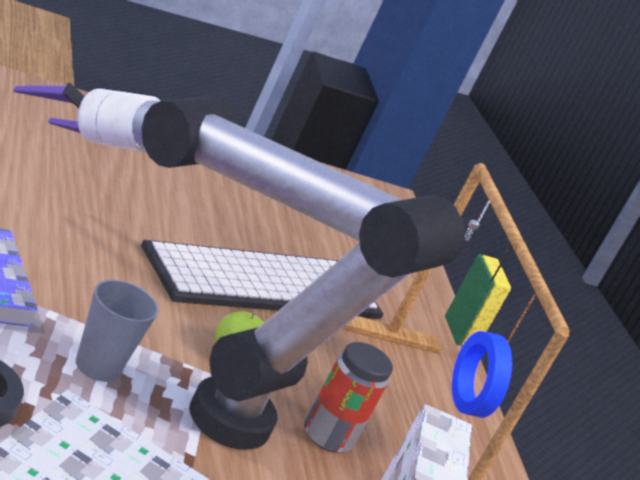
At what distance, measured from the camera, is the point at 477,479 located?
2.030 m

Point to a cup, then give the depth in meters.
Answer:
(114, 328), 1.944 meters

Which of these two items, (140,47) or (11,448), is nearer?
(11,448)

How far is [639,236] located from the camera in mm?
4933

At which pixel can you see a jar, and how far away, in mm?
[348,397], 2027 mm

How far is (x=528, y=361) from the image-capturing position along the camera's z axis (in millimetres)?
4474

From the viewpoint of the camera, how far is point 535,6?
5729 millimetres

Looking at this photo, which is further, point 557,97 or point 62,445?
point 557,97

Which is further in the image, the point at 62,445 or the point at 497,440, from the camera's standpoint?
the point at 497,440

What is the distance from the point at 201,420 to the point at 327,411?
0.166 meters

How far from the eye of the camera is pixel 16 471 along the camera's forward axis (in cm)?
178.8

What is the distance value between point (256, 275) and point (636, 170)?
2.894m

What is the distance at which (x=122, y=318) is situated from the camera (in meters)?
1.934

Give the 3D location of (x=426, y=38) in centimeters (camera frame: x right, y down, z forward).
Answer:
(23.7, -44.7, 358.6)

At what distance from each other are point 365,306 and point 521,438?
2330 mm

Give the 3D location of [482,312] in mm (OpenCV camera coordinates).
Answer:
(217, 97, 2156)

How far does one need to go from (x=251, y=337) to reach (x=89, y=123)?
0.365 meters

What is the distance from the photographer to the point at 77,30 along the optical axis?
5068mm

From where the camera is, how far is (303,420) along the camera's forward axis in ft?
6.914
